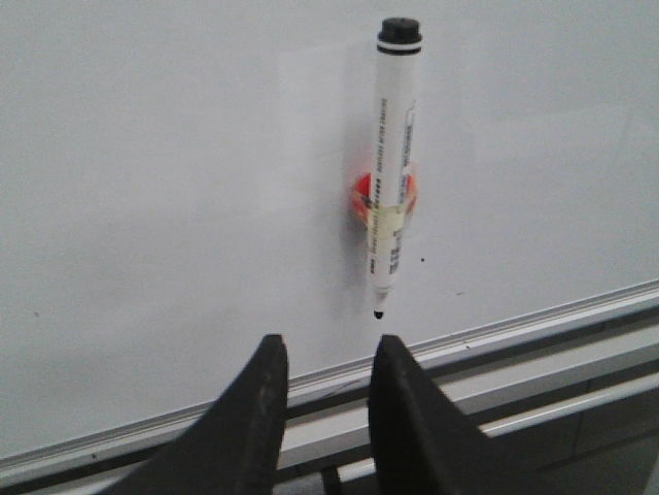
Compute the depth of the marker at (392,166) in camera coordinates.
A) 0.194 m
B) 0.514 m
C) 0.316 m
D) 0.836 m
A)
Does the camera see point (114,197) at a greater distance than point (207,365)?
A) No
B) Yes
A)
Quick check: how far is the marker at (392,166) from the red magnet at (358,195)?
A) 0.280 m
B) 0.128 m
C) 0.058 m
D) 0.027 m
D)
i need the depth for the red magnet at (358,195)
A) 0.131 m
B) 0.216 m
B)
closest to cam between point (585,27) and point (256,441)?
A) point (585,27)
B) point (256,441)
B)
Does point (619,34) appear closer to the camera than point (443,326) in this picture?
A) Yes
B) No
A)
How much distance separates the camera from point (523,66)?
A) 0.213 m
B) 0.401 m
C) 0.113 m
A)
